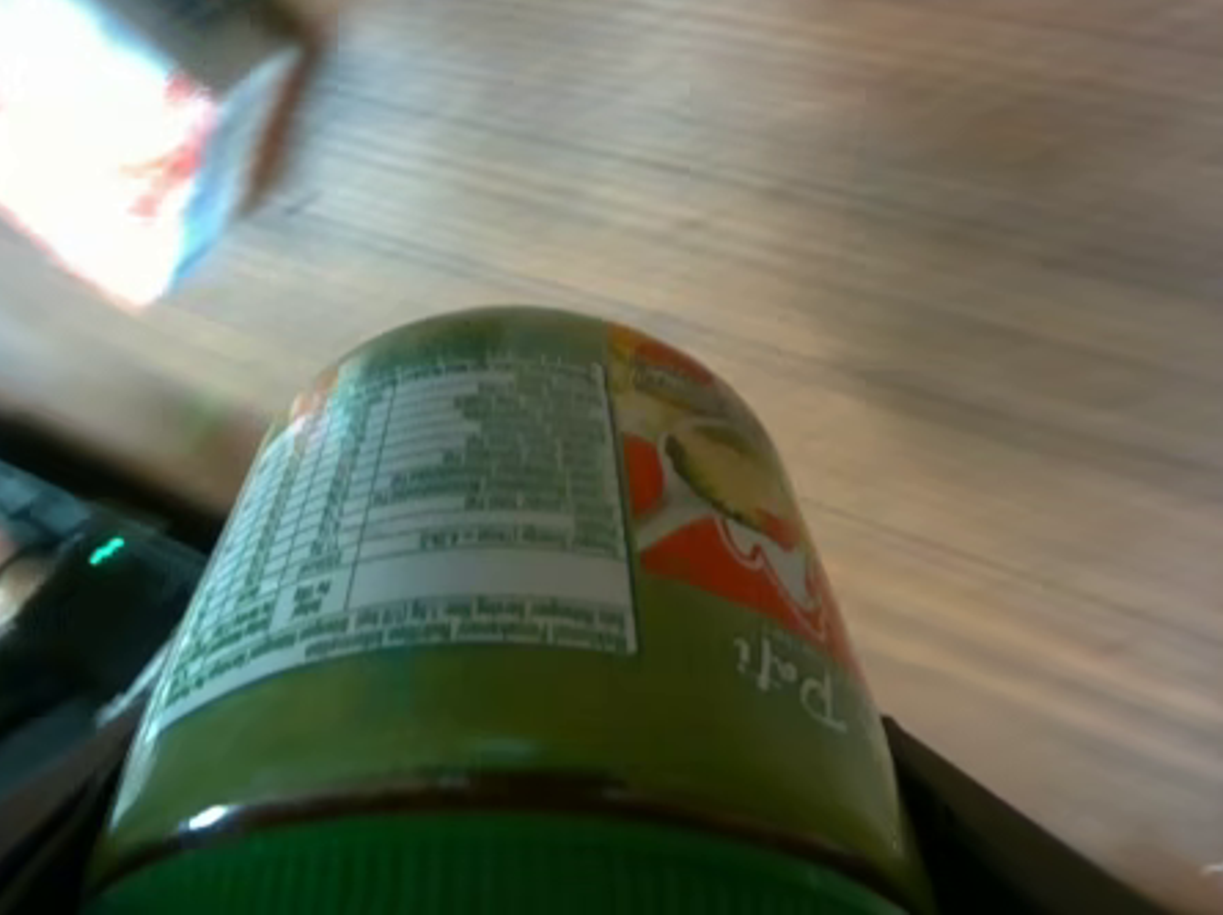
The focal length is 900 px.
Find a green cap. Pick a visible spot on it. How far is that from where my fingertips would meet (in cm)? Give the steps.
Where the fingertips would meet: pixel (503, 745), depth ≈ 9.5 cm
Green cap: pixel (413, 861), depth ≈ 5.2 cm
Forward = object depth - fingertip depth = 5.2 - 9.5 = -4.3 cm
Right of the fingertips ≈ -0.5 cm
Down from the fingertips ≈ -0.9 cm
Straight-line distance = √(forward² + right² + down²) = √((-4.3)² + (-0.5)² + (-0.9)²) = 4.4 cm
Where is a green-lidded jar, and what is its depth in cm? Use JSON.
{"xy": [509, 707], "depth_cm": 5.8}
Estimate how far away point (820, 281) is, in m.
0.151
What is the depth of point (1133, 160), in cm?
11.3
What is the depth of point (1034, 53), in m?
0.109
